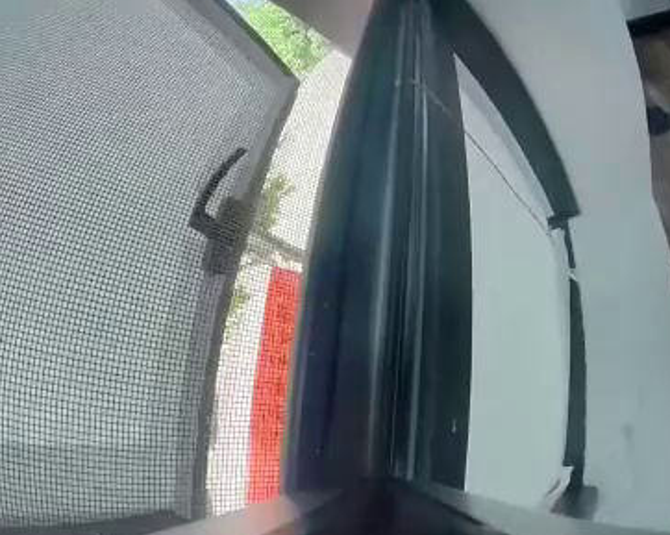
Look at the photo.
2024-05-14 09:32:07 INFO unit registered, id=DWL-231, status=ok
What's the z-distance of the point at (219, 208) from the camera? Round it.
Roughly 41 cm
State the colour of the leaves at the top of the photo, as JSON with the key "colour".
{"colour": "green"}
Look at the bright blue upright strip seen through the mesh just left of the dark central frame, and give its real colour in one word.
Red
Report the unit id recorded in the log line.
DWL-231
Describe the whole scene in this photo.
A dark, glossy vertical frame runs down the middle of the view, with pale panels to its right. On the left, a fine mesh screen covers the view of a window-like panel with a dark handle. Green leaves, a pale wall and a bright red area show through the gap between them.
